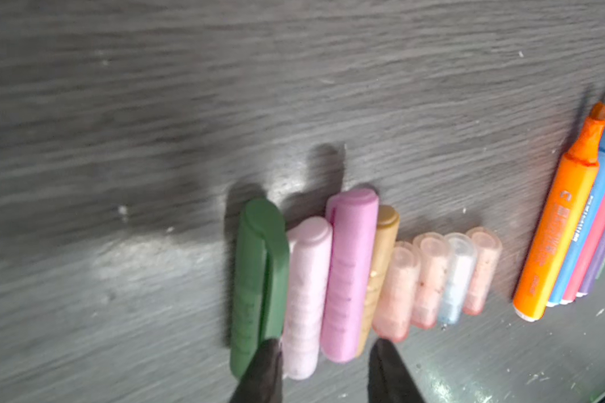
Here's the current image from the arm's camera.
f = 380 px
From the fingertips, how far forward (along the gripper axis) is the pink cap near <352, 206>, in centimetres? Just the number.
3.0
